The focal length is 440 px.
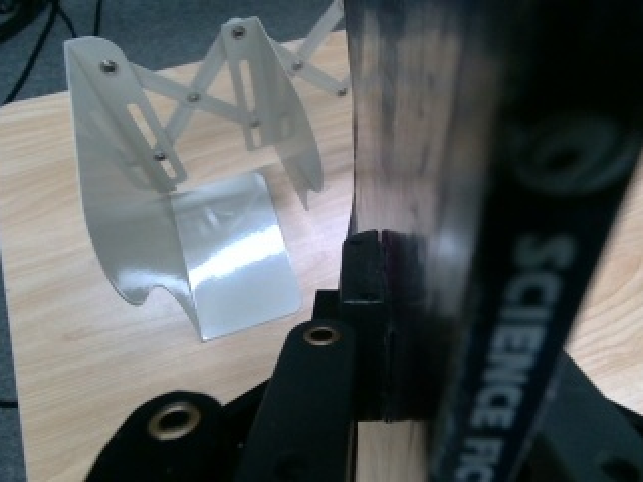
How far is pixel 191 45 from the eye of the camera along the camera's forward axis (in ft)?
4.113

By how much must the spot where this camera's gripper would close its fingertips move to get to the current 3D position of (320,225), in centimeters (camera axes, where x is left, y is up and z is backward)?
(1.8, 2.1, -27.5)

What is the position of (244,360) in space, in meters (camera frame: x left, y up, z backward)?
(0.060, -0.094, -0.346)

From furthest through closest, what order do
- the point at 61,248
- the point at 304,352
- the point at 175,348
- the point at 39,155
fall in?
the point at 39,155, the point at 61,248, the point at 175,348, the point at 304,352

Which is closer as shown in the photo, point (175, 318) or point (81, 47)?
point (81, 47)

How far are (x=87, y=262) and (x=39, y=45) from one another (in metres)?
1.179

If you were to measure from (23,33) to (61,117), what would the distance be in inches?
43.75

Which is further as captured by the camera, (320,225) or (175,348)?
(320,225)

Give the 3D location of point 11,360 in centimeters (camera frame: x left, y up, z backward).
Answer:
(64.0, -24.7, -94.3)

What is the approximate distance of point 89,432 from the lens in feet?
1.074

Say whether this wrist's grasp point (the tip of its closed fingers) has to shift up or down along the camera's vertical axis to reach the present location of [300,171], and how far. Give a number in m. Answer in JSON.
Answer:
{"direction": "up", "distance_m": 0.059}

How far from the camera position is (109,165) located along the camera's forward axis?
0.849ft

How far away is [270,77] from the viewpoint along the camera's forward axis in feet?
0.950

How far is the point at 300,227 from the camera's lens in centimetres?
38.7

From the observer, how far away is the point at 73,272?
1.213ft

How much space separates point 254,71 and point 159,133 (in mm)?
82

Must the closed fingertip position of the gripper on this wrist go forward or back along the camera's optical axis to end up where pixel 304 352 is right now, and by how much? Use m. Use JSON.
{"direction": "back", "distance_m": 0.042}

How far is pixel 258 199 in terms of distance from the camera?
1.292 feet

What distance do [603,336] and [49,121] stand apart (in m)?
0.533

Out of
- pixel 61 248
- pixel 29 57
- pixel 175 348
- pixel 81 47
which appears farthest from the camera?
pixel 29 57

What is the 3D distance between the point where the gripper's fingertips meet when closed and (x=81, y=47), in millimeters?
225

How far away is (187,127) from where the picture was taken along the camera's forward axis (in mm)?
419

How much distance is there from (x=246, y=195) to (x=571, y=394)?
1.171ft

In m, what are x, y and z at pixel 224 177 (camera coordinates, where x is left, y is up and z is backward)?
(0.087, 0.057, -0.402)

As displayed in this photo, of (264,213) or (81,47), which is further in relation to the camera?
(264,213)

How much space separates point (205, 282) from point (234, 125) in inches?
6.07

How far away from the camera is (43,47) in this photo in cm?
124.0
